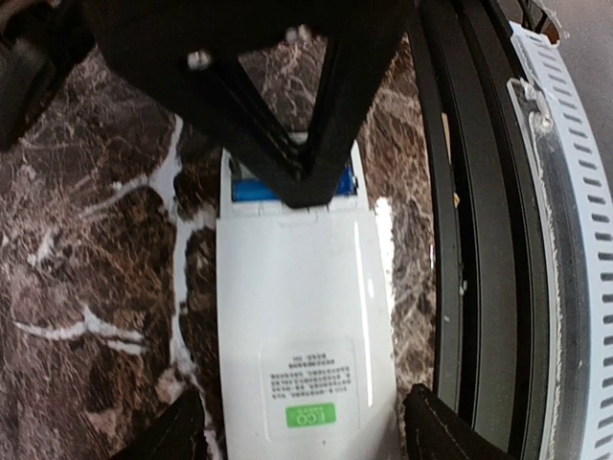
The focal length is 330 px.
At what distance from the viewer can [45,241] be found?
11.9 cm

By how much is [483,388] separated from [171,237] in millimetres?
137

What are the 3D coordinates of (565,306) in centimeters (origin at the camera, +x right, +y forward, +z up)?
(12.0, 11.1, -3.4)

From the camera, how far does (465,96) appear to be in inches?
5.76

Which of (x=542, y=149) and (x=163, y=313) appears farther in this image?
(x=542, y=149)

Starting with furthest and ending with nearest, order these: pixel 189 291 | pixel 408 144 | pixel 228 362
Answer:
pixel 408 144 → pixel 189 291 → pixel 228 362

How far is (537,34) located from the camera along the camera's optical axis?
0.175 m

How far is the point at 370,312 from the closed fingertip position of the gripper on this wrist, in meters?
0.035

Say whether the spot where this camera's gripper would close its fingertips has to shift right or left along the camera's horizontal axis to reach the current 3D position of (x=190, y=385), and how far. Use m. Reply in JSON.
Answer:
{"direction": "left", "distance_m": 0.042}

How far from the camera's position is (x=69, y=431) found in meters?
0.095

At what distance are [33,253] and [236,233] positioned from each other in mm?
103

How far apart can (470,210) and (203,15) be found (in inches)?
4.90

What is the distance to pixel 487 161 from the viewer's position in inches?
5.32

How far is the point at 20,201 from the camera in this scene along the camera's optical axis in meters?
0.125

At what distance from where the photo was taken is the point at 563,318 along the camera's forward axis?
10.9 centimetres

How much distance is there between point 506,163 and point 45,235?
0.221m

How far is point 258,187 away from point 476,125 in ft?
0.370

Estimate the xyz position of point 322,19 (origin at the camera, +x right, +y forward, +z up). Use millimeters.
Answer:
(4, 52, 39)

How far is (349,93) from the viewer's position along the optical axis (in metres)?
0.070

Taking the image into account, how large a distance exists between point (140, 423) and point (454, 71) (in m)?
0.222

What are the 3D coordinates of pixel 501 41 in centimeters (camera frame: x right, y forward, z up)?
(13.6, 16.6, 12.7)

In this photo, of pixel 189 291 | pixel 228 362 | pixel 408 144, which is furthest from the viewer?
pixel 408 144

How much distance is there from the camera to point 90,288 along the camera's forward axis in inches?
4.49

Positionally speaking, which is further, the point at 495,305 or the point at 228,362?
the point at 495,305

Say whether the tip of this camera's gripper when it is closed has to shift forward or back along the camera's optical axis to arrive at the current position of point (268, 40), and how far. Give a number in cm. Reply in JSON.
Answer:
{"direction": "back", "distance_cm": 3.7}

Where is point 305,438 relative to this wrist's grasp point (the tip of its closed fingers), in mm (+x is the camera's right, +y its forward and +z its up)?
(0, -7, -8)
